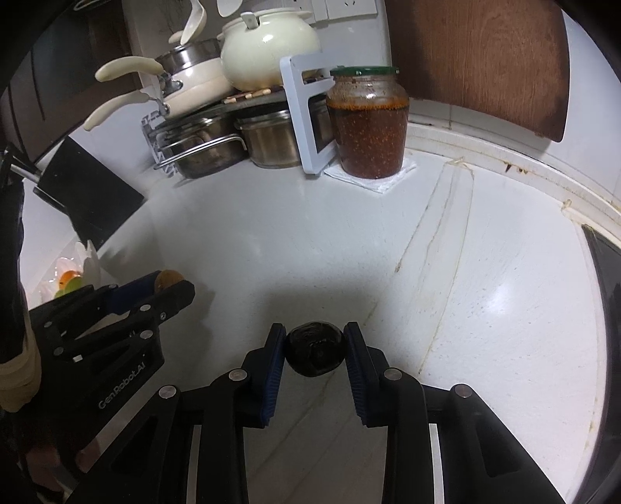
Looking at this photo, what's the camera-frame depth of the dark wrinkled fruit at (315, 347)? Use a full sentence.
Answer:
The dark wrinkled fruit at (315, 347) sits 10.4 cm from the camera.
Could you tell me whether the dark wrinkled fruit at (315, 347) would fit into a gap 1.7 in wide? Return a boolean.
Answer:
true
